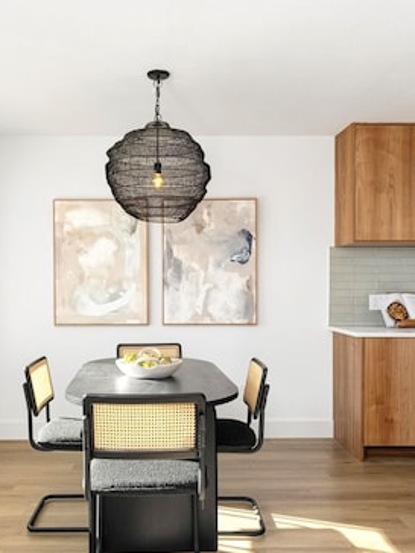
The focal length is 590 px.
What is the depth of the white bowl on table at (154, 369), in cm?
292.6
